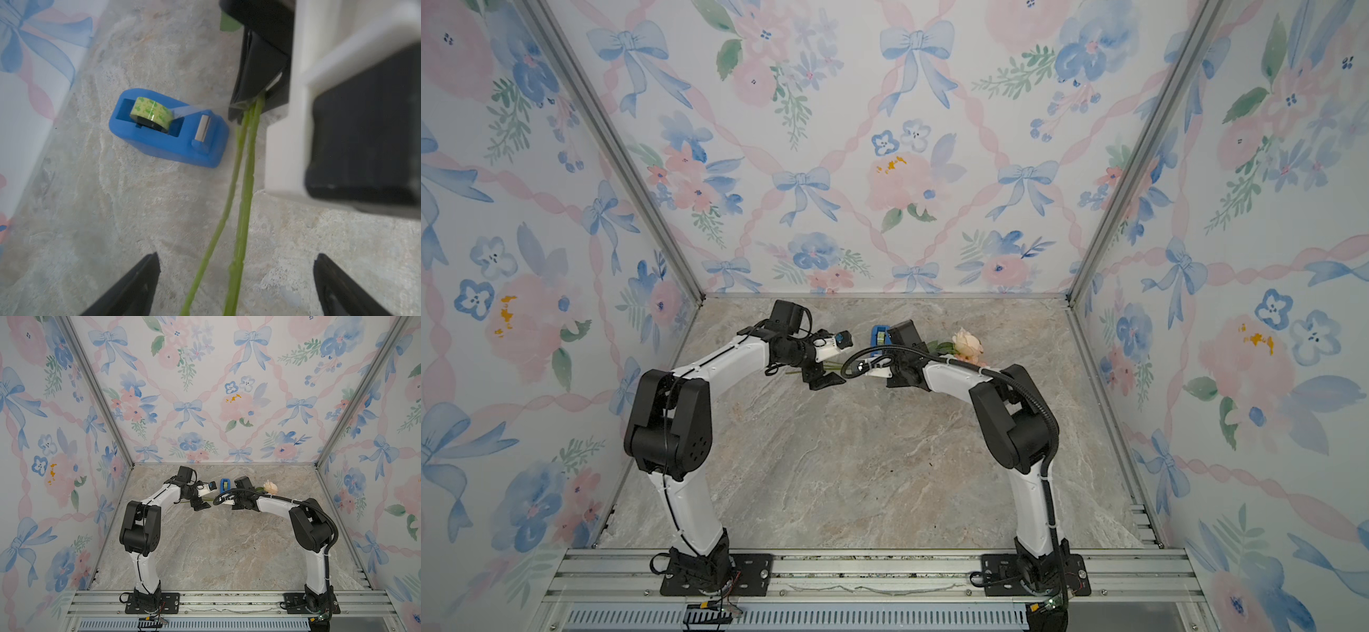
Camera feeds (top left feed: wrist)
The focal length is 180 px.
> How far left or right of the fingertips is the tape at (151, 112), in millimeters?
left 80 mm
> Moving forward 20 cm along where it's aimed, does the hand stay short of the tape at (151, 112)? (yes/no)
no
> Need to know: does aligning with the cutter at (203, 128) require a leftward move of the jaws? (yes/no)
yes
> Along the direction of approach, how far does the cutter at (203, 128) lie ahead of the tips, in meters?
0.099 m
